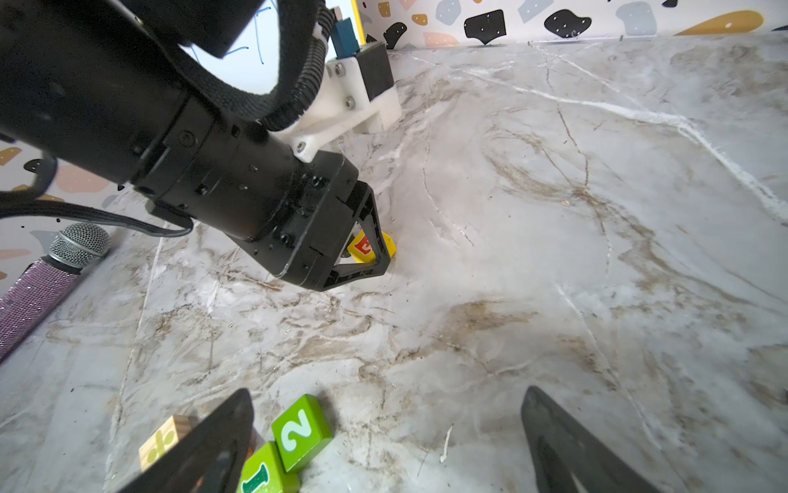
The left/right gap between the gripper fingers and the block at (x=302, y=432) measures 0.055 metres left.
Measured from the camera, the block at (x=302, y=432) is 0.175 metres away.
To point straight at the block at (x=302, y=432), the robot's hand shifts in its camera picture down.
